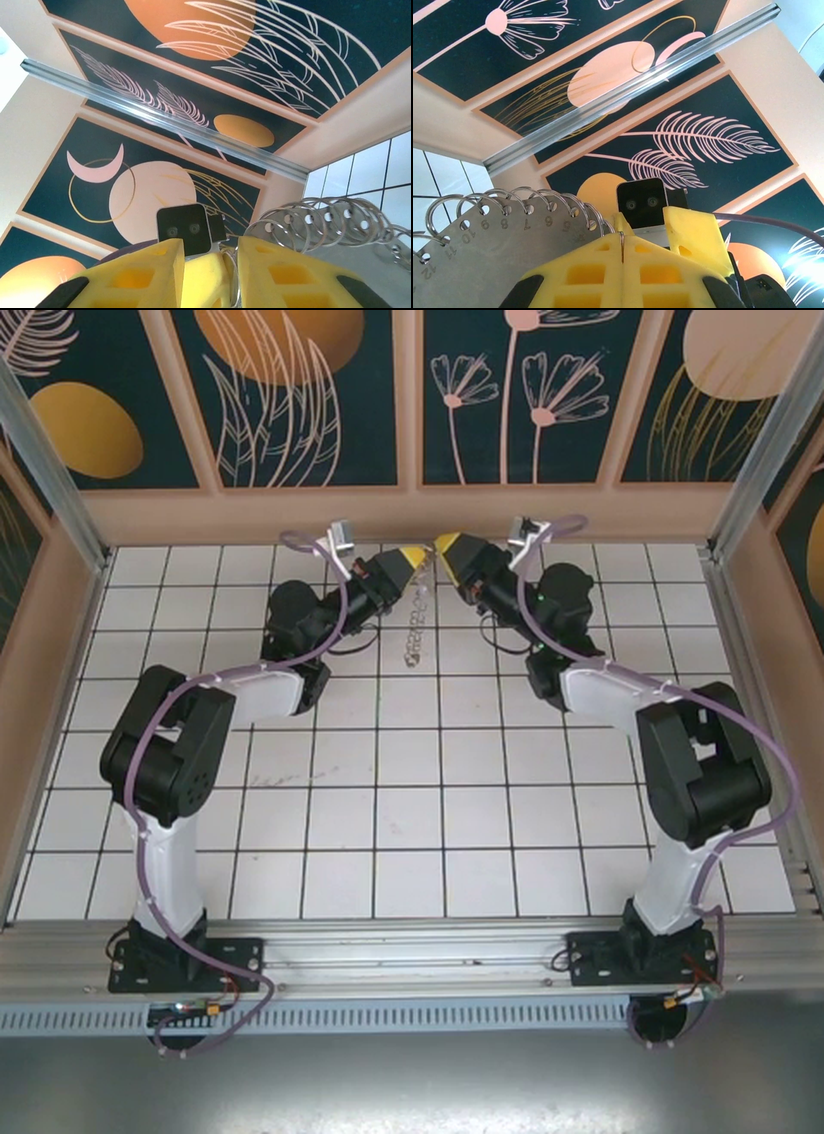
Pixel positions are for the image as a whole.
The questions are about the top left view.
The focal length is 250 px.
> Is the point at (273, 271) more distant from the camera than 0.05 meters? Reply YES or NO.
YES.
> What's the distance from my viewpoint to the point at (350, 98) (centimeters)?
43.9 centimeters.
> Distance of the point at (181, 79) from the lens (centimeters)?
58.4 centimeters.
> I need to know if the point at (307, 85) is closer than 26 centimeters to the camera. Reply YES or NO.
NO.
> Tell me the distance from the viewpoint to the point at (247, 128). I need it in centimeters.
68.9 centimeters.
